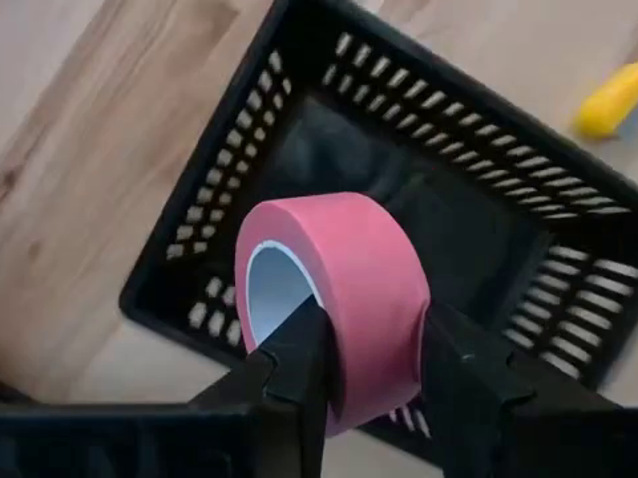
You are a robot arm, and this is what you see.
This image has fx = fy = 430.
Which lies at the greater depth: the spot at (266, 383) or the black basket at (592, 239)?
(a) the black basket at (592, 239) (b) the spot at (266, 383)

a

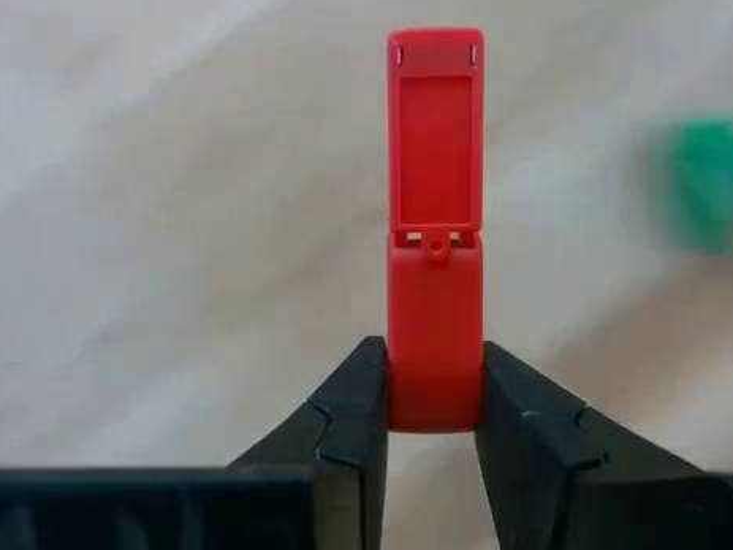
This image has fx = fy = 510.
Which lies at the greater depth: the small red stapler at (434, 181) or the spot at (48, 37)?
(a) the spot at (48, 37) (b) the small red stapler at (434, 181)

a

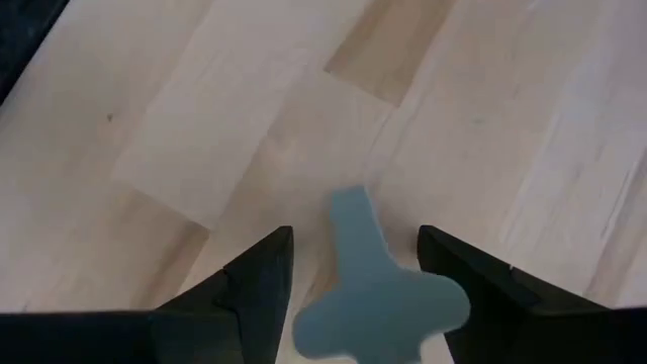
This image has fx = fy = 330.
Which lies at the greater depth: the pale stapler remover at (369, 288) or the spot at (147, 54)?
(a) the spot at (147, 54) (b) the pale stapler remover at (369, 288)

a

